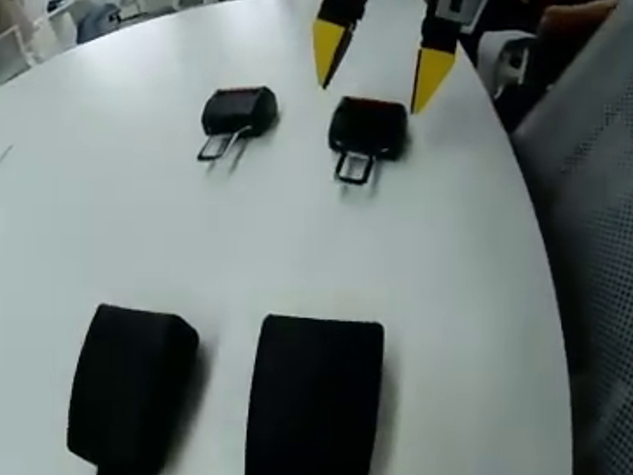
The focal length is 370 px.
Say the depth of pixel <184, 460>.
Pixel <184, 460> sits about 13.9 centimeters away.

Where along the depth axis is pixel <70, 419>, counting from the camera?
It's about 12.7 centimeters away.

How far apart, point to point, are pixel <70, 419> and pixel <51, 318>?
Somewhere around 9.1 centimeters.

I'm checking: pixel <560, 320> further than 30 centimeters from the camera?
nope

